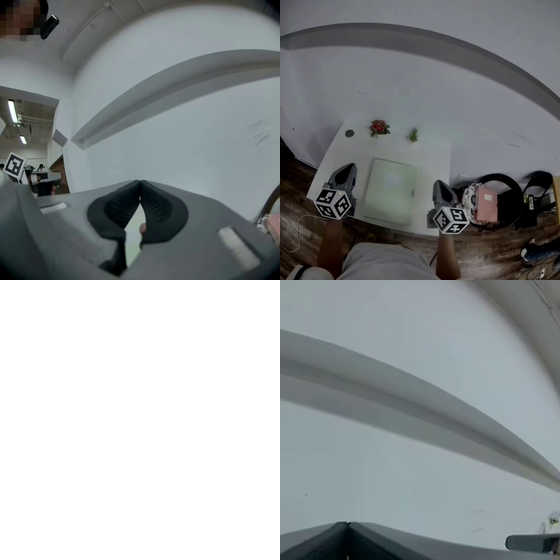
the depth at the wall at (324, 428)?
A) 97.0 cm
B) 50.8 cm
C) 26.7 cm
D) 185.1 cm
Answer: B
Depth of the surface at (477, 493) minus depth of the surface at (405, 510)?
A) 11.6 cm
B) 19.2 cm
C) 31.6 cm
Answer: C
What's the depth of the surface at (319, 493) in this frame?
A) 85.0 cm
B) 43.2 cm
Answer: B
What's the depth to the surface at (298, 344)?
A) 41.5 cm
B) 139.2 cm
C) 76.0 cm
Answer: A
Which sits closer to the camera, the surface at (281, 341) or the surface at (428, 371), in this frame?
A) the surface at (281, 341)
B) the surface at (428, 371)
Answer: A
